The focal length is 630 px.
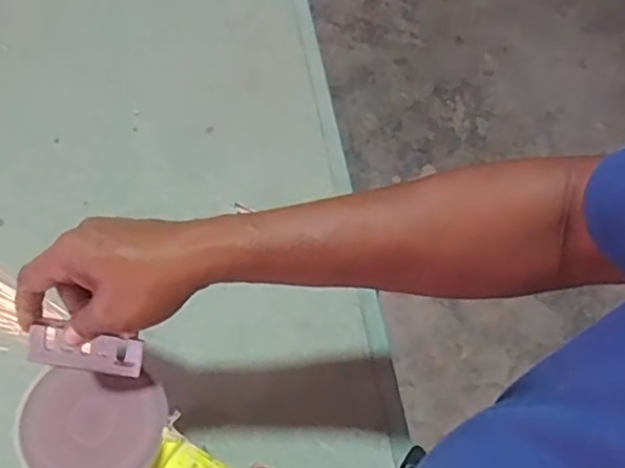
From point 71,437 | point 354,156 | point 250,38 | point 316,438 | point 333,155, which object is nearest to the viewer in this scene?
point 71,437

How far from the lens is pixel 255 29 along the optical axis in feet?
2.591

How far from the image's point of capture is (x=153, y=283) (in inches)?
15.20

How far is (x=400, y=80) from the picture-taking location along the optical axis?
1.865 m

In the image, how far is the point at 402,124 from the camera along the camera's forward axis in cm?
177.3

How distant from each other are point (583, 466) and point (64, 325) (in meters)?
0.342

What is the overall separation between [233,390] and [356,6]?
1.636 m

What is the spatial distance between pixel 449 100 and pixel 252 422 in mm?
1459

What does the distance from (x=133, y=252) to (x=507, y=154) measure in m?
1.558

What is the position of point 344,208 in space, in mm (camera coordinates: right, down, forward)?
(20, -16, 403)

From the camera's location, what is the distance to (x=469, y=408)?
1.476 meters

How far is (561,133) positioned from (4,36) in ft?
4.989

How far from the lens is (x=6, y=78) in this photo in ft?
2.346

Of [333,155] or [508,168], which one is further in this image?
[333,155]

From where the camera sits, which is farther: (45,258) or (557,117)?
(557,117)

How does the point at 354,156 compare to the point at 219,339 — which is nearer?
the point at 219,339

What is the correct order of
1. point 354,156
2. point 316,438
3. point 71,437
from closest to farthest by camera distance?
1. point 71,437
2. point 316,438
3. point 354,156

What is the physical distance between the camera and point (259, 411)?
57.1 cm

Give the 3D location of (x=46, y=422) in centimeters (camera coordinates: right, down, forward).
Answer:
(-18.7, 13.3, 43.7)

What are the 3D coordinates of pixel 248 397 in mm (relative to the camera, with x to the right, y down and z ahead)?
(-58, 149, 575)

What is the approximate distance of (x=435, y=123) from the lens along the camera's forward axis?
1791 millimetres

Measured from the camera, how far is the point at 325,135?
70.0 cm

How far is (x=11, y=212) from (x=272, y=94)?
31.1 centimetres
